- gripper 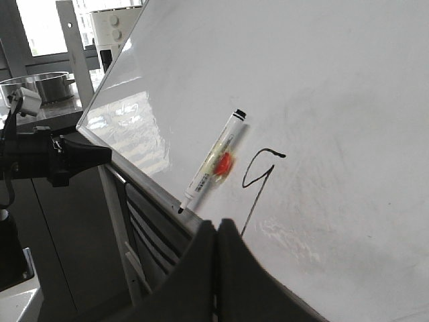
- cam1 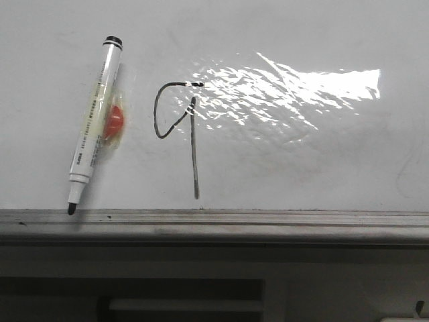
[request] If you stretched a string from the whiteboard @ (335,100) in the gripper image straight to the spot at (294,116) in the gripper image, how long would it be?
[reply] around 4.5 cm
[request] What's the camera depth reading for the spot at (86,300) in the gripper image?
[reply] around 131.8 cm
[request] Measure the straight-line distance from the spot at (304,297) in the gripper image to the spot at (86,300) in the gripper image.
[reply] around 129.8 cm
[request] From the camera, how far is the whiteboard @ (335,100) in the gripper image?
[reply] around 31.6 cm
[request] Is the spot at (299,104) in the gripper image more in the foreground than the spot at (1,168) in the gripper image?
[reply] yes
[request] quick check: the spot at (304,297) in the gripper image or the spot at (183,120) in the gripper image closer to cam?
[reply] the spot at (304,297) in the gripper image
